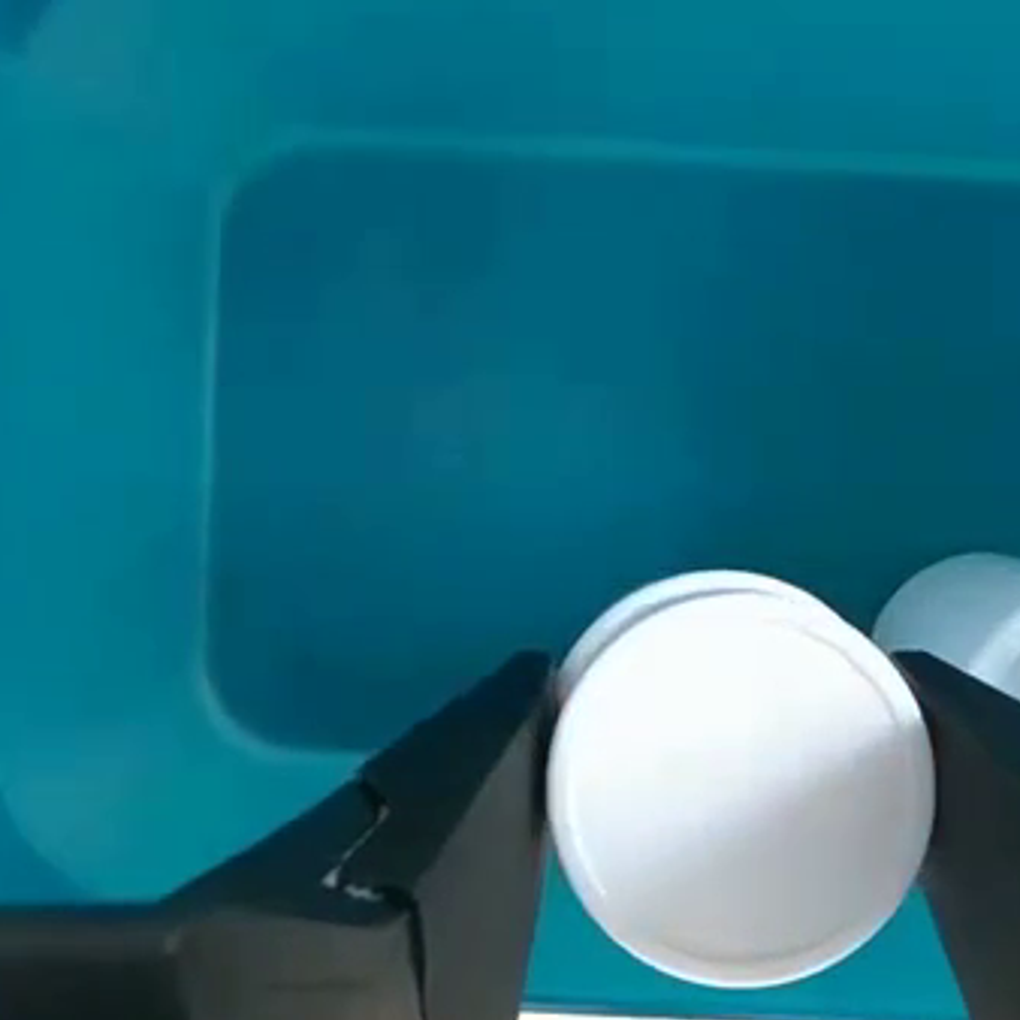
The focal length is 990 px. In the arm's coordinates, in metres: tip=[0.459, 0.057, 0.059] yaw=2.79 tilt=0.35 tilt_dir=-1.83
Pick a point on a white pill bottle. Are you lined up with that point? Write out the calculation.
White pill bottle: pixel (740, 780)
Spot straight below the gripper: (745, 702)
Offset right in the picture ≈ -0.002 m
Offset up in the picture ≈ -0.003 m
Picture right, in the arm's axes = (cos(yaw), sin(yaw)) = (cos(2.79), sin(2.79)) = (-0.939, 0.344)
Picture up, in the arm's axes = (-sin(yaw), cos(yaw)) = (-0.344, -0.939)
Move = offset right × picture right + offset up × picture up = -0.002 × (-0.939, 0.344) + (-0.003) × (-0.344, -0.939) = (0.003, 0.002) m
New position = tip + move = (0.459, 0.057) + (0.003, 0.002) = (0.462, 0.059) m
Length of the move = √(0.003² + 0.002²) = 0.004 m
Lined up (within 0.02 m)? 0.004 < 0.02, so yes
